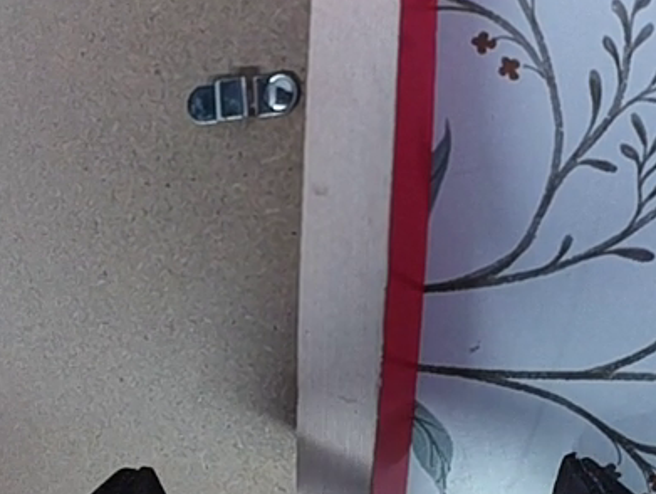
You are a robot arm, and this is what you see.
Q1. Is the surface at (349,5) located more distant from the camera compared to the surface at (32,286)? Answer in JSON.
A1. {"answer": false}

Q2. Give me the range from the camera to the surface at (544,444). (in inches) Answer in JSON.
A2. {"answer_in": 4.0}

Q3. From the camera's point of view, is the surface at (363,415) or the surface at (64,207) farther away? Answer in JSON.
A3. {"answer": "surface at (64,207)"}

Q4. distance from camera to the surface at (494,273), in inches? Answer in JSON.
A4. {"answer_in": 4.0}

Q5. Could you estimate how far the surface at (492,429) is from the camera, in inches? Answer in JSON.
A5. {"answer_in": 4.1}

